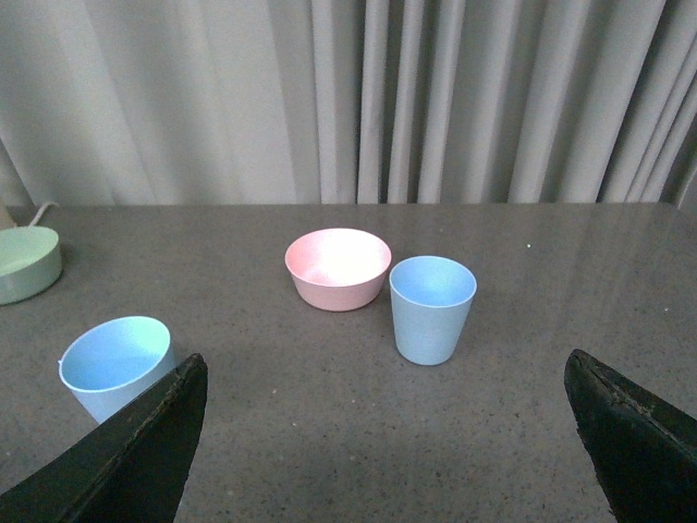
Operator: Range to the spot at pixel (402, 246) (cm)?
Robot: Roughly 60.2 cm.
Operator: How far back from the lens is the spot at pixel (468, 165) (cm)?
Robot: Looks like 70.0 cm.
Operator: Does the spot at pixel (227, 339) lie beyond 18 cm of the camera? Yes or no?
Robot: yes
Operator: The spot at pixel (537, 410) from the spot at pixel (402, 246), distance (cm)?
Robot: Somewhere around 29.0 cm.
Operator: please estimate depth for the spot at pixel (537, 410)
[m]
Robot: It's 0.371 m away.
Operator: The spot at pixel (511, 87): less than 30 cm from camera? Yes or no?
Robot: no
